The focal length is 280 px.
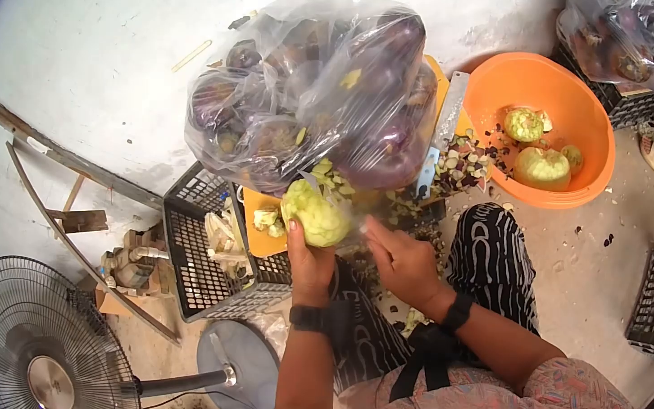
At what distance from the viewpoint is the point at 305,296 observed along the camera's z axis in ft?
1.26

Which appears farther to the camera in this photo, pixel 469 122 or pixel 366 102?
pixel 469 122

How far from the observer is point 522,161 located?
61.8 cm

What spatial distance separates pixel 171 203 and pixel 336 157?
0.78m

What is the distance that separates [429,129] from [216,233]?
0.86 m

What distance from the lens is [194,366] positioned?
961 millimetres

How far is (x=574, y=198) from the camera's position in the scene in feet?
1.53

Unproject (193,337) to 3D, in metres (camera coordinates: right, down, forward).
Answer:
(-0.593, 0.555, 0.991)

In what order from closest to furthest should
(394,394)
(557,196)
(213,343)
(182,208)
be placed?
(394,394) < (557,196) < (213,343) < (182,208)

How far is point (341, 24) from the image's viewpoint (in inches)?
14.63

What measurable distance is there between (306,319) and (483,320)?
239mm

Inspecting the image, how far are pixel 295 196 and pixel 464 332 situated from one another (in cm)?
29.0

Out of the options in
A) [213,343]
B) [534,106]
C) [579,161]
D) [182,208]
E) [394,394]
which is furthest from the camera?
[182,208]

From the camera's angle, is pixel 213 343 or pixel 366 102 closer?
pixel 366 102

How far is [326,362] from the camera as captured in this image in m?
0.34

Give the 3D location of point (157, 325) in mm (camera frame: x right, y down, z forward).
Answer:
(-713, 480, 903)

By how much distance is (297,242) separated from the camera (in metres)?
0.38

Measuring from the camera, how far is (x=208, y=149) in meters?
0.45

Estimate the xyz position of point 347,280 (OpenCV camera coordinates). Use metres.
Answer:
(0.033, 0.130, 0.461)

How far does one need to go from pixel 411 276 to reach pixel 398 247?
40 millimetres

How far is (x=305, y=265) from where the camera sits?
0.39 metres

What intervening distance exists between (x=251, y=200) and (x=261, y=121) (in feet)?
1.01

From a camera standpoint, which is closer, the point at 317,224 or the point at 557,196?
the point at 317,224
